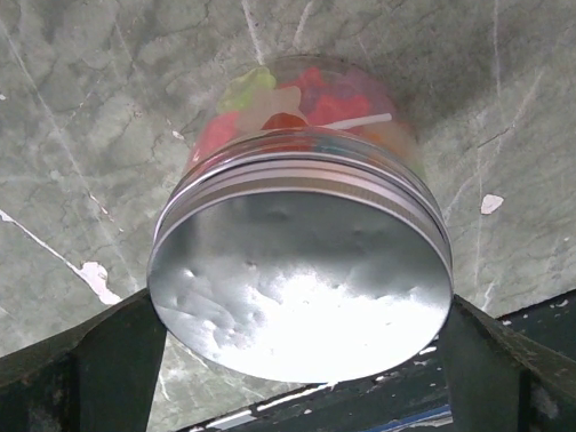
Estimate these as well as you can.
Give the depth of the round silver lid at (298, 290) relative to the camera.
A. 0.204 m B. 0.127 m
B
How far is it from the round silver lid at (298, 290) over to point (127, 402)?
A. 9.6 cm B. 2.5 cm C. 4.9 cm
C
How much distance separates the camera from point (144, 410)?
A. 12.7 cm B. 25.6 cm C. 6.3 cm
A
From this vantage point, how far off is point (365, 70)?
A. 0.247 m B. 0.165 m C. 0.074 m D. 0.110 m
B
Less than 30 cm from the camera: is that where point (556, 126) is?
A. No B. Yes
B
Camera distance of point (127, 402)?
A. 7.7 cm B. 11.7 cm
B
